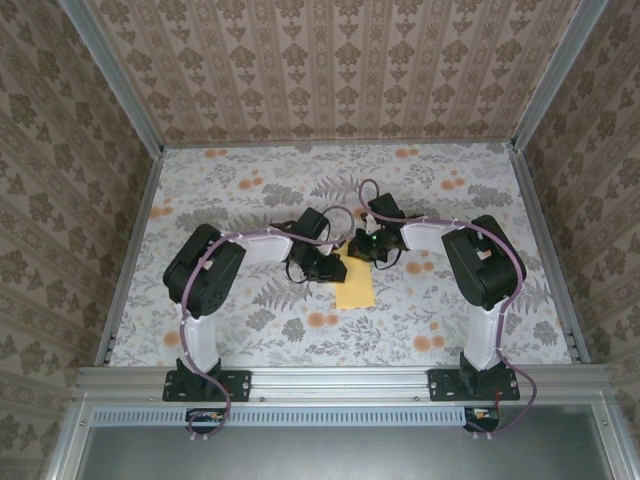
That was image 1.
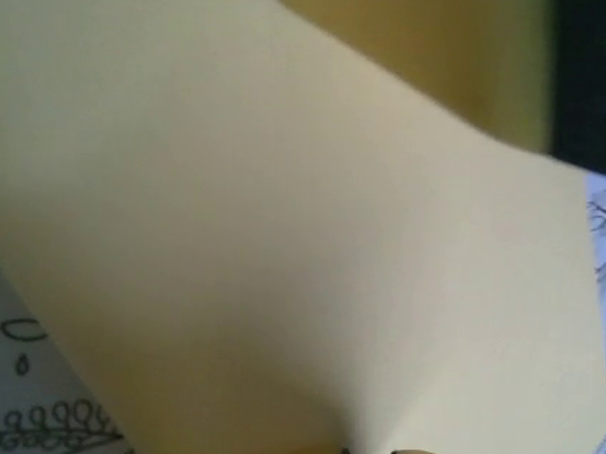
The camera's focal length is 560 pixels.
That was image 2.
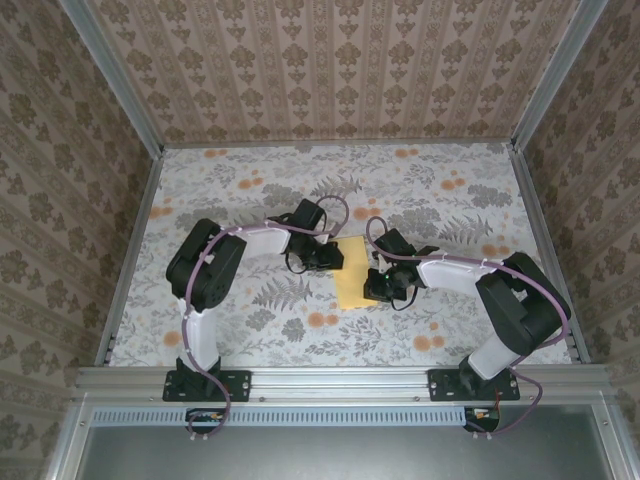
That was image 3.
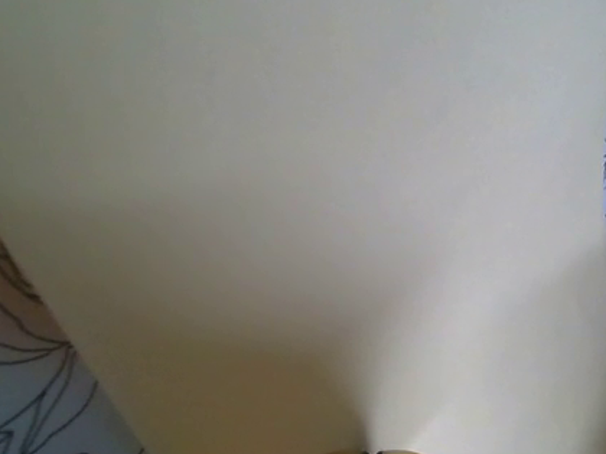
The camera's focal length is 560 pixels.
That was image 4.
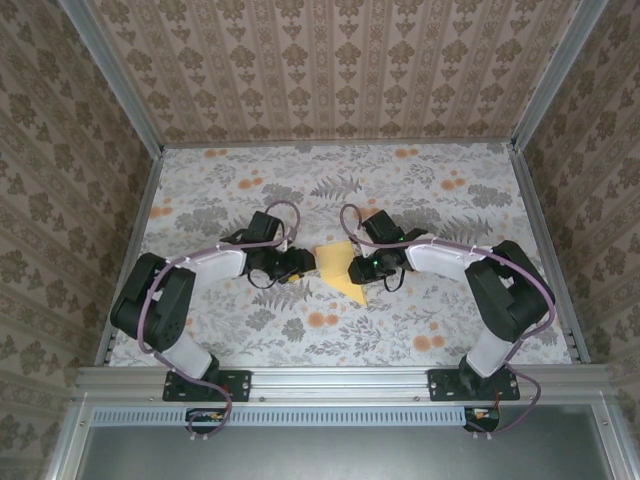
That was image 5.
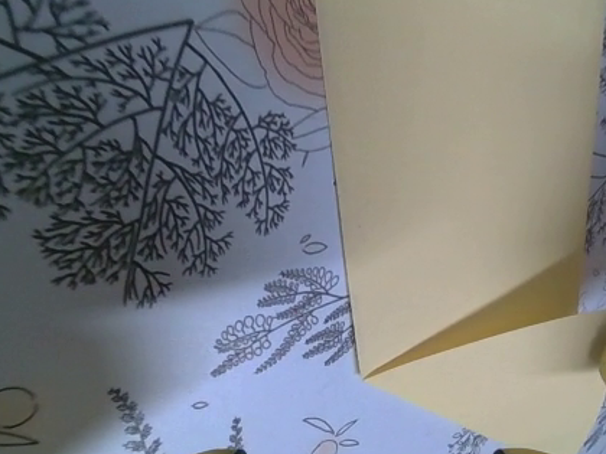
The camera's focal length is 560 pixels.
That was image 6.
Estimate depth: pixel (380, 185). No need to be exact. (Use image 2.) Estimated at 8 centimeters.
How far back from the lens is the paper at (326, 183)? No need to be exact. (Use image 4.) It's roughly 8 centimeters from the lens.
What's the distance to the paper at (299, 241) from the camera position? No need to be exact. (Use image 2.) Estimated at 8 centimeters.
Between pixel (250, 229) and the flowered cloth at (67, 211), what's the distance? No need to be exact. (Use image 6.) Close to 3 centimeters.
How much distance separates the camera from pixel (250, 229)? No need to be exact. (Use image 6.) About 11 centimeters.
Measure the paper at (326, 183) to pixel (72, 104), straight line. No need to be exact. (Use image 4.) Straight line: 3 centimeters.
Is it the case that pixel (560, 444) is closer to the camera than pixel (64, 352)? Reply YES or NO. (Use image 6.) NO
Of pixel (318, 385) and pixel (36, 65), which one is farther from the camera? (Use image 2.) Farther: pixel (318, 385)
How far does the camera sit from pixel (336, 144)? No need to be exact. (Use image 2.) Estimated at 8 centimeters.
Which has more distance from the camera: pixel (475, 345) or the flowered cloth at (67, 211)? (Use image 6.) Pixel (475, 345) is farther.
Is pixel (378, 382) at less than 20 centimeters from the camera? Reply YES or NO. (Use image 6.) YES
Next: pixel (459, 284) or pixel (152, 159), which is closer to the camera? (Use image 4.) Pixel (152, 159).
